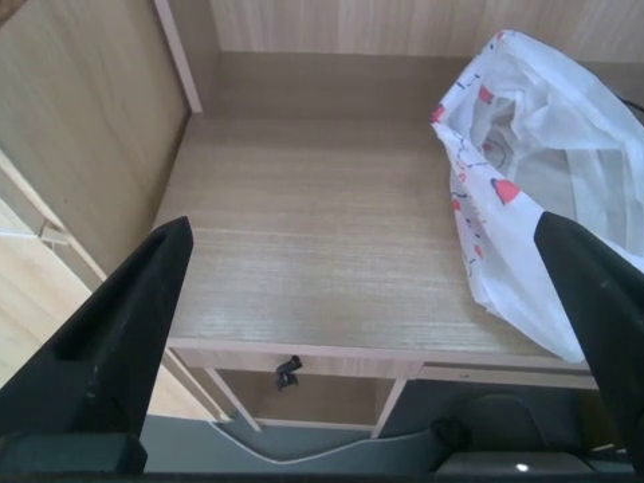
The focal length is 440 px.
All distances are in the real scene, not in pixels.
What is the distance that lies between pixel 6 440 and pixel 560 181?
22.71 inches

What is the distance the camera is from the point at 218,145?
568mm

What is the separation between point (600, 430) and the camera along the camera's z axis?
95.0cm

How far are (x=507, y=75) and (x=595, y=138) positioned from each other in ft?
0.400

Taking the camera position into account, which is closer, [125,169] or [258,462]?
[125,169]

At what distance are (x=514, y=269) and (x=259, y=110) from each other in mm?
382

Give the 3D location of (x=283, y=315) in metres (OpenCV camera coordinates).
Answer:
(-0.039, 0.073, 0.437)

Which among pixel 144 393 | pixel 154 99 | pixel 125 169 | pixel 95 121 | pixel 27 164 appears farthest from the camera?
pixel 154 99

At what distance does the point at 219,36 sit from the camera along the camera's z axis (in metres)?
0.656

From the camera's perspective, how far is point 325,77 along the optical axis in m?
0.645

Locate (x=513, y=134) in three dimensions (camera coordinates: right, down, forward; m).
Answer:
(0.234, -0.131, 0.557)

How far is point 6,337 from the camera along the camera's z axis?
0.609m

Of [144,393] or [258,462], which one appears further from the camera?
[258,462]

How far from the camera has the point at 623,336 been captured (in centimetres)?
9.2

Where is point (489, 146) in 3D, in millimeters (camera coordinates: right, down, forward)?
(200, -114, 545)

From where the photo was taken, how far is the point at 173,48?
520 millimetres

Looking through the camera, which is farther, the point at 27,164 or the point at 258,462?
the point at 258,462

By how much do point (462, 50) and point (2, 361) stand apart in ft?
2.870

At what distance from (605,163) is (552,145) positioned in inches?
2.36

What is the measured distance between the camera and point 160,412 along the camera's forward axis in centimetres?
95.0

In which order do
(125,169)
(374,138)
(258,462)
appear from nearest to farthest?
(125,169) → (374,138) → (258,462)

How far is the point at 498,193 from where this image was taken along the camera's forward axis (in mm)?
400

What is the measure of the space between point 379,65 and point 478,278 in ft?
1.247
